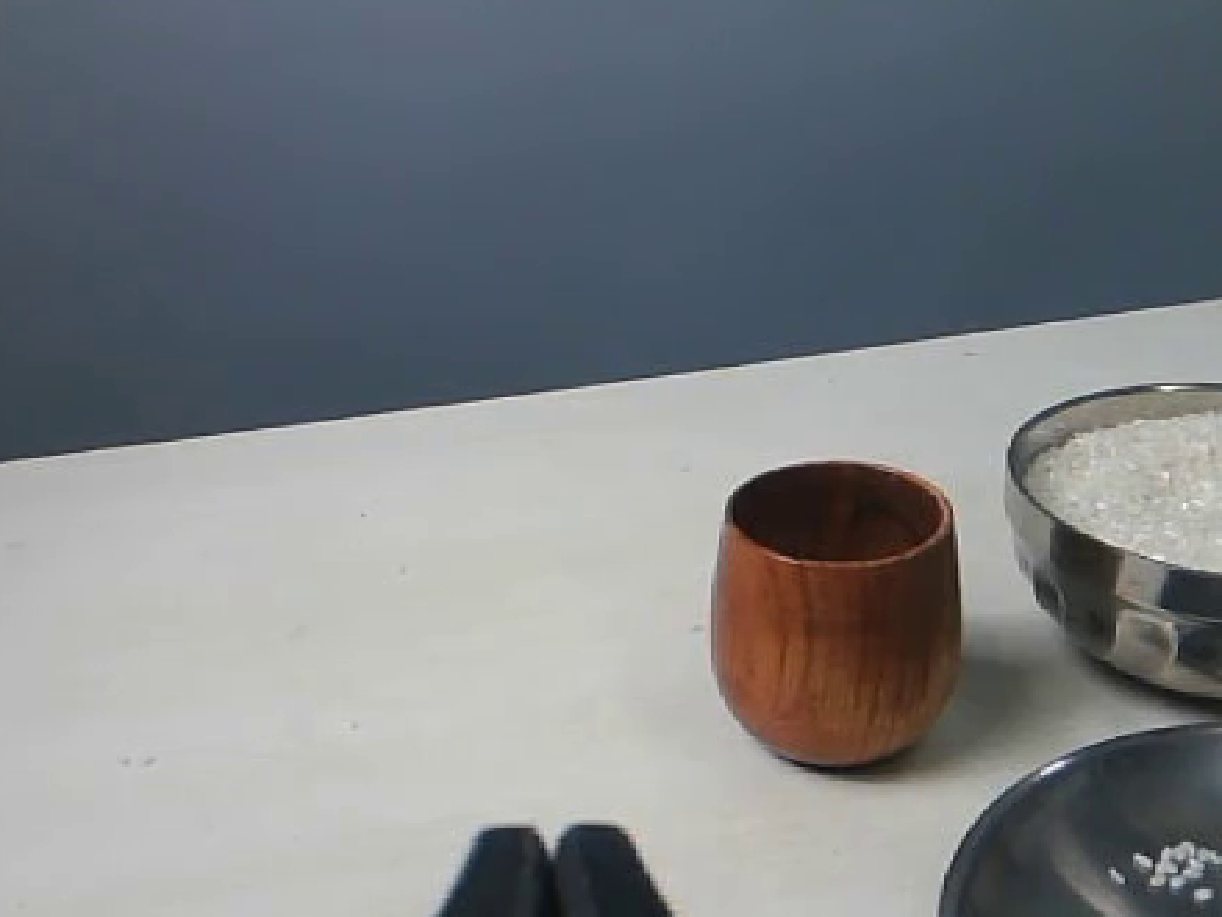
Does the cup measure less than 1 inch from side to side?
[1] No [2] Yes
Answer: 1
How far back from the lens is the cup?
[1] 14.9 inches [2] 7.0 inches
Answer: 1
